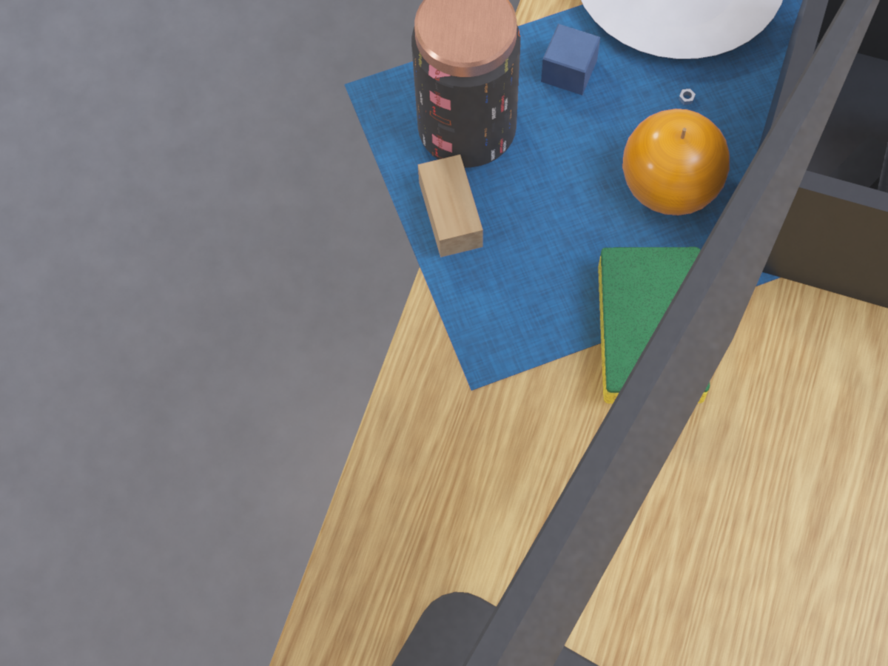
Relative to the camera, the cube at pixel (570, 59) sits at a depth of 39.2 in.
Straight-line distance, point (52, 288) to point (477, 30): 45.3 in.
Between the nut at pixel (688, 93) and the cube at pixel (570, 59), the distance is 3.6 in.
